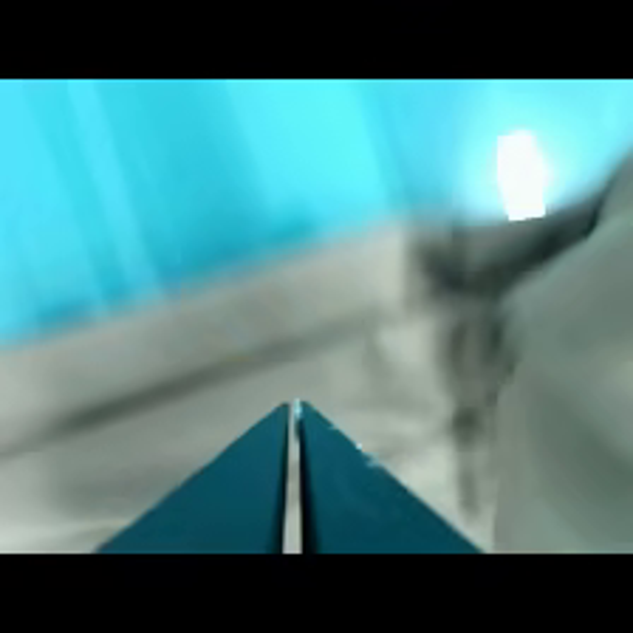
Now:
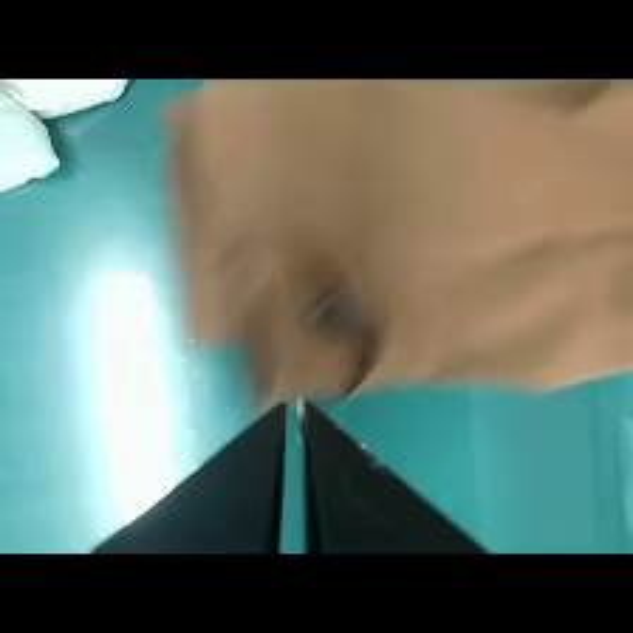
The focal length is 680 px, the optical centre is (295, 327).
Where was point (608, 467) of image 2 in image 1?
out of view
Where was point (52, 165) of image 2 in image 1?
out of view
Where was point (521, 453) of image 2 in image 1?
out of view
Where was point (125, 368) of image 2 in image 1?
out of view
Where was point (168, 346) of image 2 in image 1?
out of view
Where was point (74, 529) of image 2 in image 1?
out of view
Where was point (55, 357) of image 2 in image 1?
out of view
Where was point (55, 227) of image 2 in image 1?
out of view
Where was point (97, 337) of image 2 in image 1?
out of view
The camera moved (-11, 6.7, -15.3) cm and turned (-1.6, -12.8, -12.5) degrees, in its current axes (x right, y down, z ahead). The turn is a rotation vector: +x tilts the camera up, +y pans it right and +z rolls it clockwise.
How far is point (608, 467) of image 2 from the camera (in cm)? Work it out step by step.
Same point in image 1: out of view, so can't triangulate
Depth ≈ 45.8 cm
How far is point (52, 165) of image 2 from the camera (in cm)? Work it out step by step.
Same point in image 1: out of view, so can't triangulate
Depth ≈ 41.9 cm
